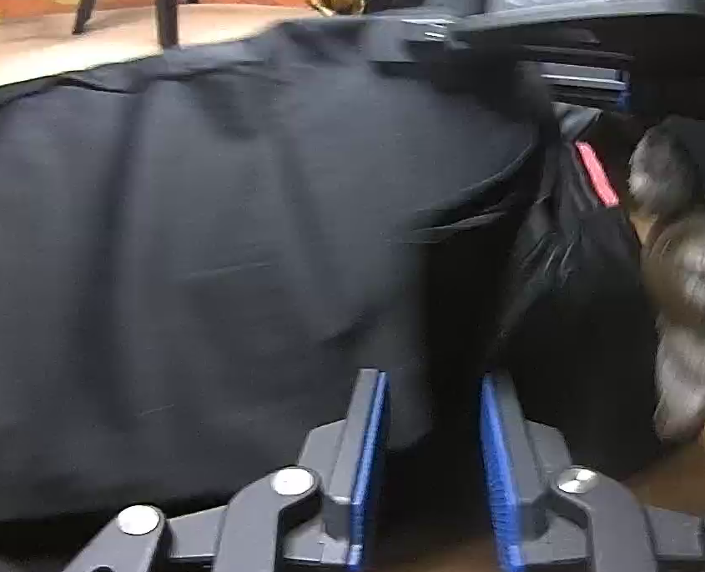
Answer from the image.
Q1. I'd like to know how much farther pixel (429, 43) is than pixel (356, 490) from where the camera is. [inches] No need to be exact.
A1. 2 inches

Q2. Along the viewing direction, how far away is pixel (214, 521) (inches)? No need to be exact.
A2. 3 inches

Q3. Checking: how far is pixel (46, 24) from my camera right now (inches)? No need to be exact.
A3. 13 inches

Q4. Distance, pixel (335, 442) to pixel (214, 521) (inches)? No need to be exact.
A4. 1 inch

Q5. Find the depth of pixel (335, 442). [inches] No need to be exact.
A5. 4 inches

